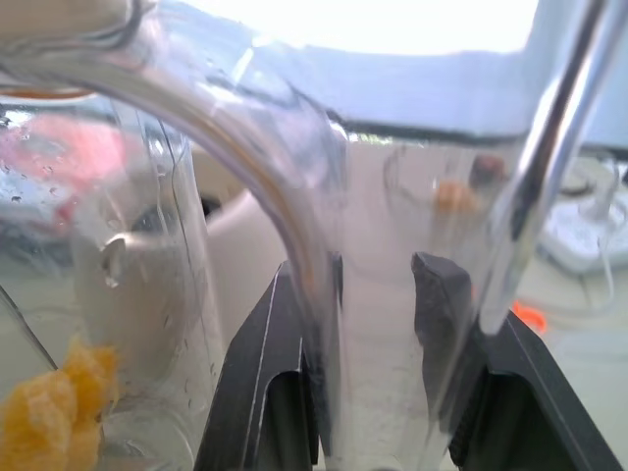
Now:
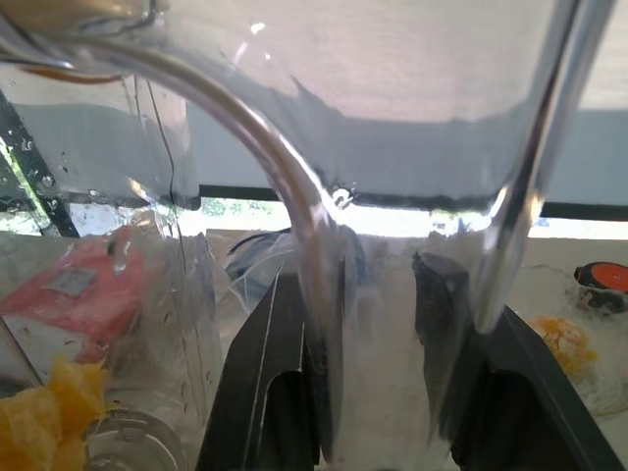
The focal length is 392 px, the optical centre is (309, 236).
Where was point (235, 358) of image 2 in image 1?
on the gripper
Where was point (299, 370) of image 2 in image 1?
on the gripper
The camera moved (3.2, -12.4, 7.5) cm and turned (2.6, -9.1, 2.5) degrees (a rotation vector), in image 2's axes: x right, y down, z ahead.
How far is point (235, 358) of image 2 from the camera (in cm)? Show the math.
In image 1: it moves with the camera, so can't triangulate
Estimated depth ≈ 6.3 cm
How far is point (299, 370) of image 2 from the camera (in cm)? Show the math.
In image 1: it moves with the camera, so can't triangulate
Estimated depth ≈ 6.3 cm
